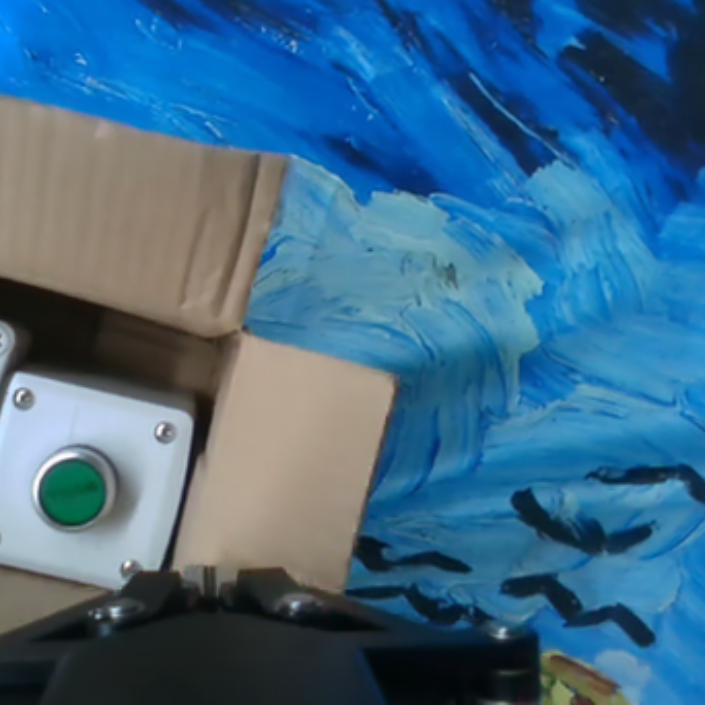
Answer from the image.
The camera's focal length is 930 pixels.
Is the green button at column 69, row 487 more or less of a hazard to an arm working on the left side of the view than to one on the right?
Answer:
more
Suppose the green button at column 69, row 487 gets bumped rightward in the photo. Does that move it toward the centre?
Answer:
yes
